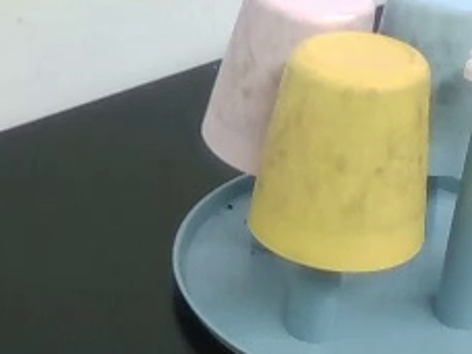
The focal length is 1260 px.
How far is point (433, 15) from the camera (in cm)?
58.4
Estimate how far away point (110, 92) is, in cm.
84.2
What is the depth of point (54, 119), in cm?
81.1
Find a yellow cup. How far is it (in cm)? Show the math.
Location: (340, 183)
Edge pixels: (333, 269), (352, 32)
Span in the image = √((352 - 333)² + (269 - 32)²) = 238 px
Physical span ≈ 10.2 cm
Distance from the camera = focal length · physical span / span in the image = 1260 · 10.2 / 238 = 54.0 cm
